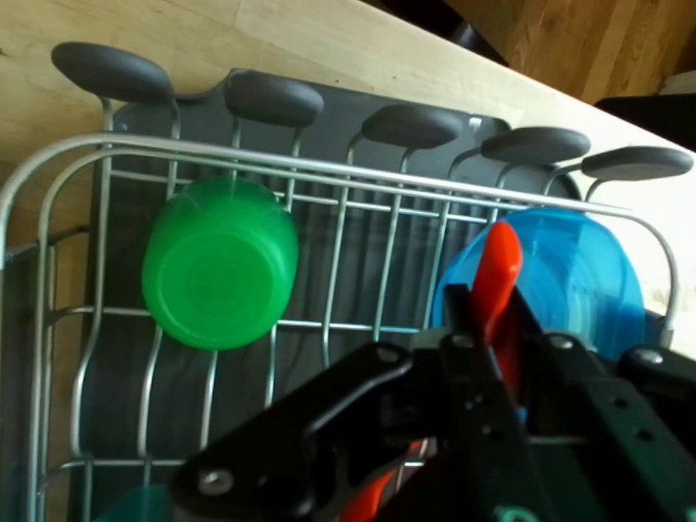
Out of pixel 112,91 and pixel 106,112, which is closer in?
Pixel 112,91.

What is the Euclidean distance between pixel 448,88 and pixel 106,112?
20.6 cm.

What distance is pixel 660,365 from the camera at?
11.2 cm.

Tell me the distance between the camera and pixel 448,88.
34.9 cm.

What's the distance to pixel 180,385 from the camera position?
31.7 cm.

